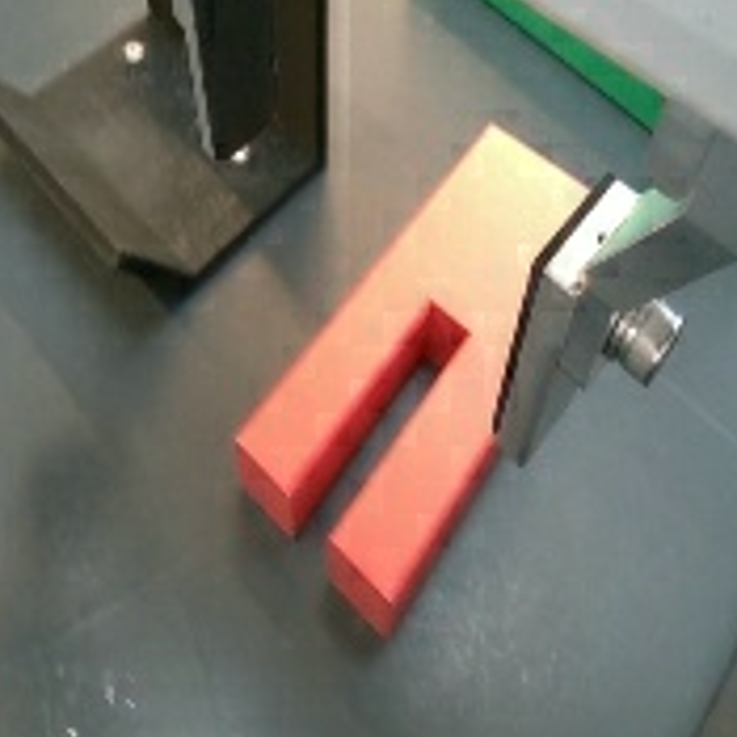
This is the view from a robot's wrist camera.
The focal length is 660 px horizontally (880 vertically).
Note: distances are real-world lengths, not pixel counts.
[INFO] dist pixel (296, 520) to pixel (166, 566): 0.044 metres.
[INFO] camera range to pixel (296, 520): 0.210 metres.
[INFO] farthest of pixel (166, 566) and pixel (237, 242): Pixel (237, 242).
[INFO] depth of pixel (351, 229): 0.279 metres.
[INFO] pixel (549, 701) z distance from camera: 0.199 metres.
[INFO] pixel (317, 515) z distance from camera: 0.221 metres.
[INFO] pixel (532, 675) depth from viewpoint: 0.202 metres.
